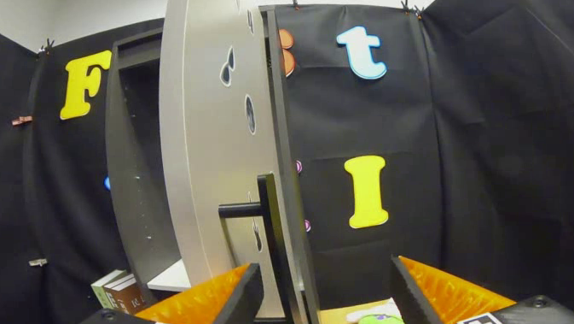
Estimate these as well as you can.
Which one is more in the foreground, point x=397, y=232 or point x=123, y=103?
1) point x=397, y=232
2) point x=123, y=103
2
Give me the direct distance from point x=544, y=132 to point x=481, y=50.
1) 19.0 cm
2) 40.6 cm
2
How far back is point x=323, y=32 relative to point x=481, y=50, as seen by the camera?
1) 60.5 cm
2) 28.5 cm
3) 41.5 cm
2
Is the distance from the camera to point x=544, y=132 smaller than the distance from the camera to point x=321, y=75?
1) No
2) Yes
2
